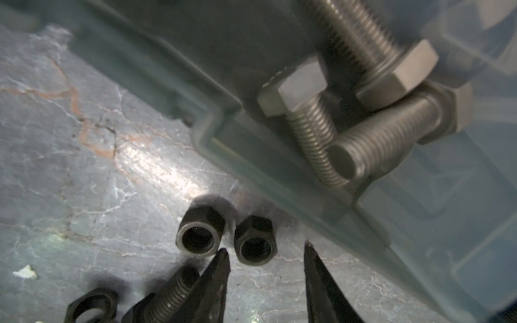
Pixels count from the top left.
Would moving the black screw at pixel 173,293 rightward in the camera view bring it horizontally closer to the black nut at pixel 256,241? Yes.
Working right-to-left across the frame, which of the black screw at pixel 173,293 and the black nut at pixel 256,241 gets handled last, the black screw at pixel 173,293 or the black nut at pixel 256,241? The black screw.
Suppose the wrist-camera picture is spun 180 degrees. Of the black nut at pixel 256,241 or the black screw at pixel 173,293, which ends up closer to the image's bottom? The black nut.
